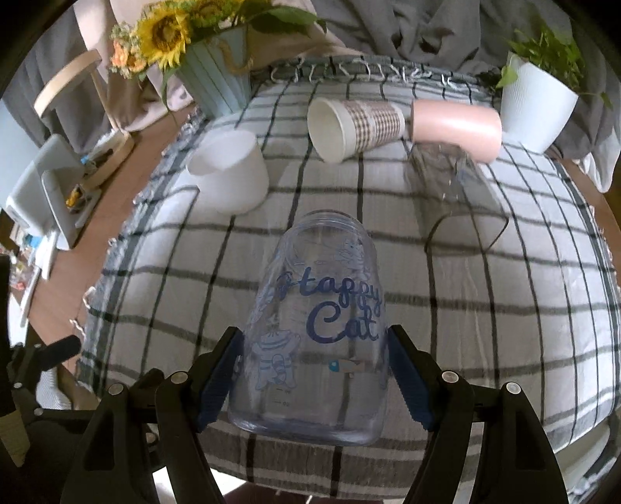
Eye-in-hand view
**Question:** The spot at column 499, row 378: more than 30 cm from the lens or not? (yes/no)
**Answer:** No.

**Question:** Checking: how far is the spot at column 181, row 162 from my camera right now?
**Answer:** 29.0 cm or so.

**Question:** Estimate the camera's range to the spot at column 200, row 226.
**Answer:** Somewhere near 22.4 cm.

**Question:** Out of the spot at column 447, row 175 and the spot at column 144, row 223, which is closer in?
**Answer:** The spot at column 447, row 175 is closer to the camera.

